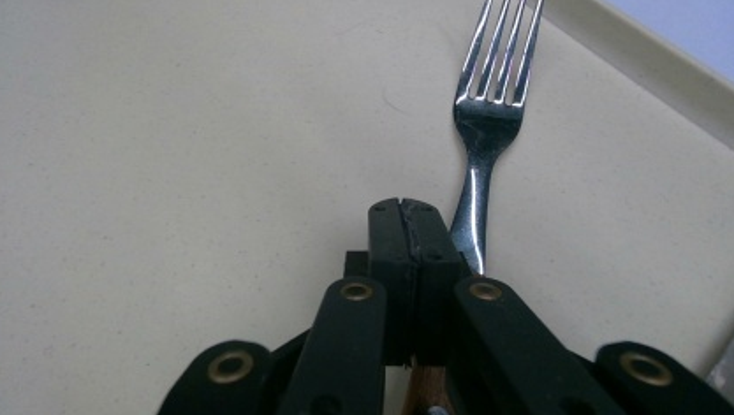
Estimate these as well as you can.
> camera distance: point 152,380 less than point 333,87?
yes
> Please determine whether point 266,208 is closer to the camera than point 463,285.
no
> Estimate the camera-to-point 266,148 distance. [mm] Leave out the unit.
130
